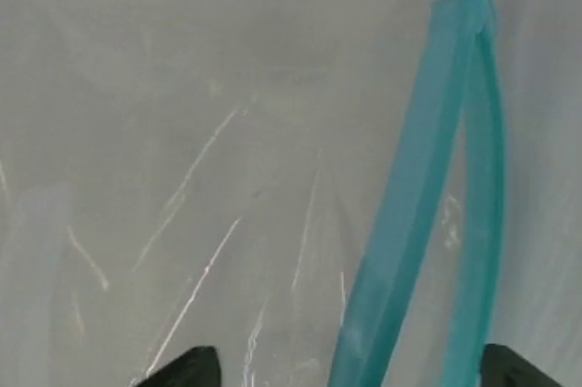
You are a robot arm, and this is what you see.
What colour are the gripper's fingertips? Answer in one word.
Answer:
Black
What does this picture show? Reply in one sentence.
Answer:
A teal, bent strip lies on a scratched grey surface, with two dark gripper tips visible at the bottom edge.
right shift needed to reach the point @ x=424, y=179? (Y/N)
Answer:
Y
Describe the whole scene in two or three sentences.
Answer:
A smooth grey surface marked with thin white scratches fills the view. On the right, a teal strip-like object bends over at the top so that its two lengths run down the picture side by side. Two dark gripper tips poke in at the bottom, one left of centre and one at the right.
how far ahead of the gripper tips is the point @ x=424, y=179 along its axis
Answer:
The along-axis distance from the fingertips to the point @ x=424, y=179 works out to 8.6 centimeters.
